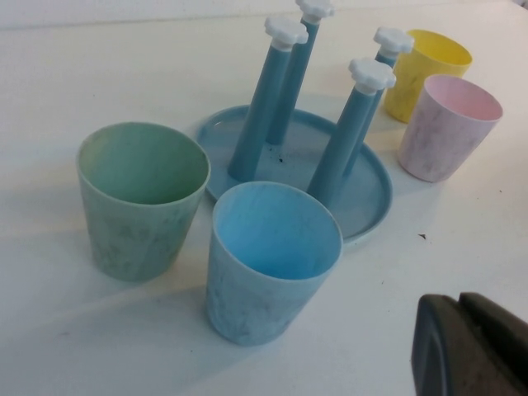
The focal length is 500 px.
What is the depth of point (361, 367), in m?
0.338
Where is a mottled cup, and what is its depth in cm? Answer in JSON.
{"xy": [143, 172], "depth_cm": 35.4}
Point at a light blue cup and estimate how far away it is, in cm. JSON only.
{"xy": [277, 241], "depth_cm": 33.7}
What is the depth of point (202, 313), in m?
0.342
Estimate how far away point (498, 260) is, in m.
0.444
